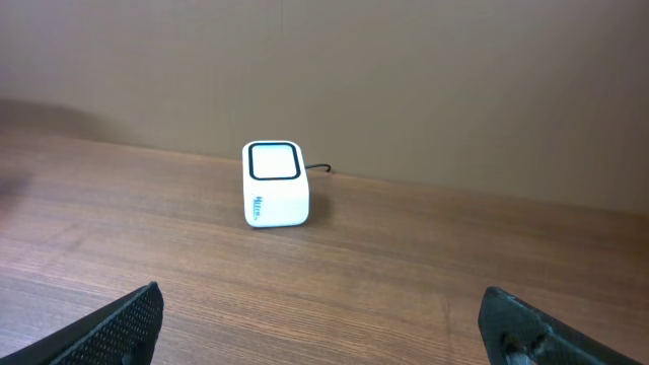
side-to-side offset of the white scanner at (276,183) from fingertips
Answer: 6 centimetres to the left
The white scanner at (276,183): still ahead of the fingertips after they advance 23 centimetres in the direction they face?
Answer: yes
